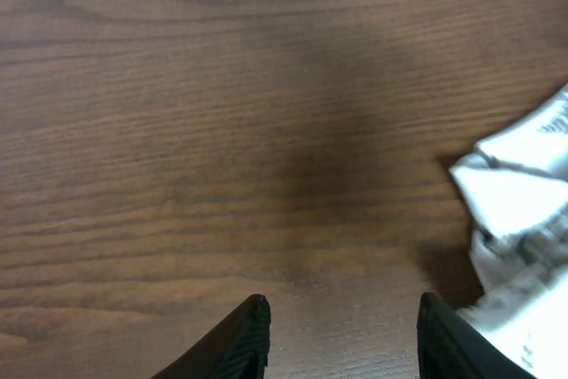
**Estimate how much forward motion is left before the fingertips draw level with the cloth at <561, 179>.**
Approx. 12.4 cm.

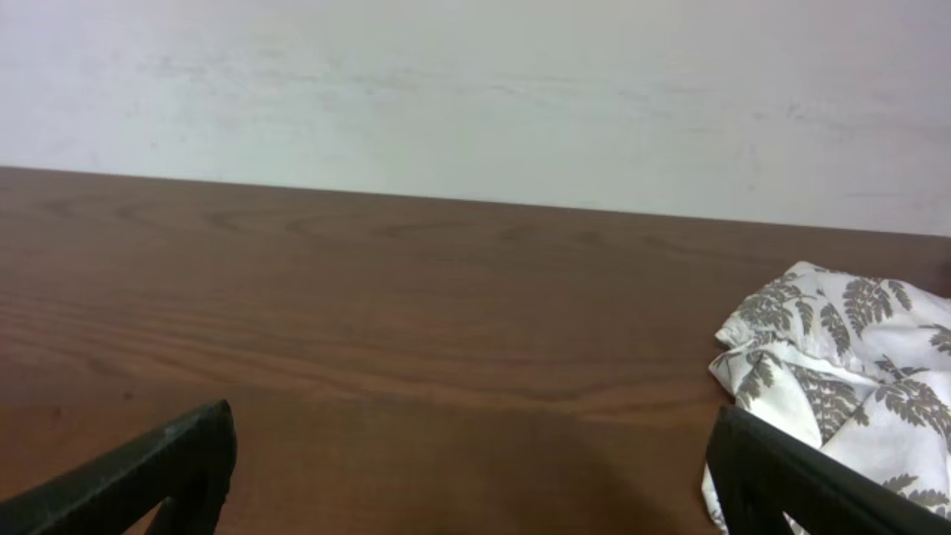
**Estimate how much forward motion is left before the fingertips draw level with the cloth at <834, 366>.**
Approx. 21.2 cm.

